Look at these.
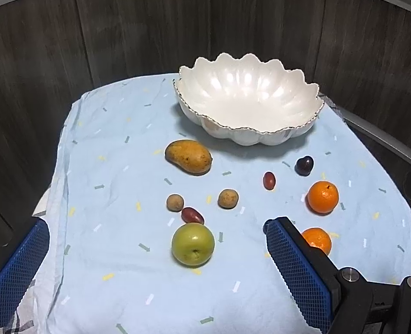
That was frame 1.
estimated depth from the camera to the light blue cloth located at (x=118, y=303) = 250 millimeters
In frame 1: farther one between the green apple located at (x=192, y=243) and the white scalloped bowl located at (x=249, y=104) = the white scalloped bowl
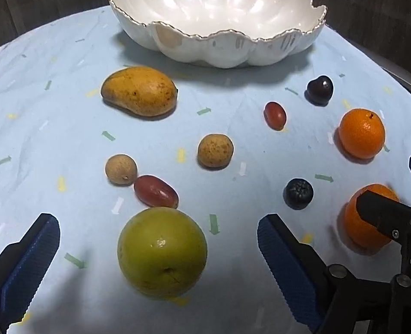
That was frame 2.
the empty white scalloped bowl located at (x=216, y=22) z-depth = 354 millimeters
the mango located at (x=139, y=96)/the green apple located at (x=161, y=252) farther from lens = the mango
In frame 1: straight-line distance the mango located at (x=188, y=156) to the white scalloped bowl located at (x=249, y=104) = 217 millimeters
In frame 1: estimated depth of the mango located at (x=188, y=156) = 382 millimeters
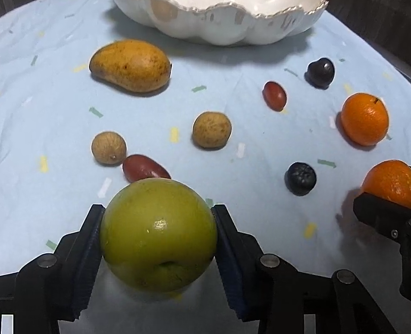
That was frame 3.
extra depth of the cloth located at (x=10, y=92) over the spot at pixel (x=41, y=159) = 32 millimeters
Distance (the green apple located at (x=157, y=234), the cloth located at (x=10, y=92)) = 219 millimeters
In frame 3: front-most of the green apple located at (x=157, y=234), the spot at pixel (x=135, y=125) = the green apple located at (x=157, y=234)
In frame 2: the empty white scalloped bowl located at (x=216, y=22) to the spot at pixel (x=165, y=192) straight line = 297 millimeters
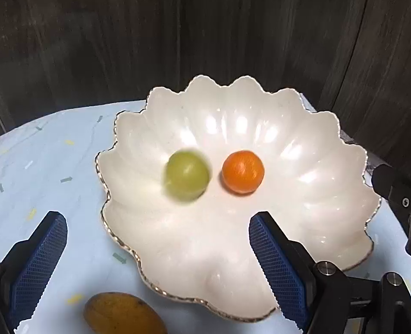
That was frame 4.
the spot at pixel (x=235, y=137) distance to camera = 338 millimeters
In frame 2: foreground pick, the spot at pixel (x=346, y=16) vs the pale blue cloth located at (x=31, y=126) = the pale blue cloth located at (x=31, y=126)
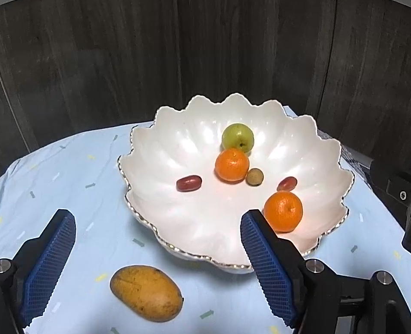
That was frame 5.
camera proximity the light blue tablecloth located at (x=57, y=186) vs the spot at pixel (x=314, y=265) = the spot at pixel (x=314, y=265)
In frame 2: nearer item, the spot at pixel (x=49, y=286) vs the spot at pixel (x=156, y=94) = the spot at pixel (x=49, y=286)
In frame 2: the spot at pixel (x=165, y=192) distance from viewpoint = 172 millimeters
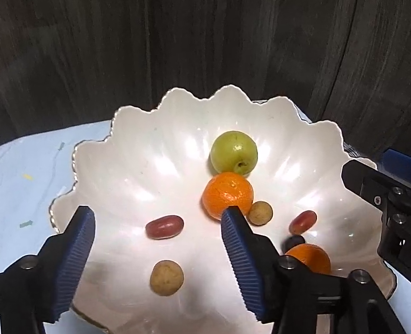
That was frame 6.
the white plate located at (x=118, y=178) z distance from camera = 235 millimeters
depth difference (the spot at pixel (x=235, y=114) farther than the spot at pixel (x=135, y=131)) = 39 millimeters
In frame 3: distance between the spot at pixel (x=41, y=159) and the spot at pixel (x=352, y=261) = 222 millimeters
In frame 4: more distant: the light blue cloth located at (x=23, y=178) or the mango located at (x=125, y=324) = the light blue cloth
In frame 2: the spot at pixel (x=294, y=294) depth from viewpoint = 80 millimeters
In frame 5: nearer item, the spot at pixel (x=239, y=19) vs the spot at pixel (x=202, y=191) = the spot at pixel (x=202, y=191)
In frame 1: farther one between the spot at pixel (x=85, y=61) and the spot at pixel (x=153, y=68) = the spot at pixel (x=153, y=68)
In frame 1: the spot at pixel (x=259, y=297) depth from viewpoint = 266 millimeters
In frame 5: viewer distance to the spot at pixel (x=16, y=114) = 378 millimeters
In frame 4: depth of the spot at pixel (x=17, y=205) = 244 millimeters
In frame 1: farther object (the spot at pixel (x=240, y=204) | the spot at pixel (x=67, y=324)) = the spot at pixel (x=240, y=204)
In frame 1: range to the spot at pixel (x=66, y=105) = 579 millimeters
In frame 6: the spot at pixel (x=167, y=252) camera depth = 218 millimeters
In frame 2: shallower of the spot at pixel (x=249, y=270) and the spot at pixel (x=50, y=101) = the spot at pixel (x=249, y=270)
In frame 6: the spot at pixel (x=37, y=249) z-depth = 201 millimeters
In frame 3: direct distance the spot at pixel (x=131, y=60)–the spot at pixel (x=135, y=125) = 52 millimeters
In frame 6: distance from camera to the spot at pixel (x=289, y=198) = 269 millimeters
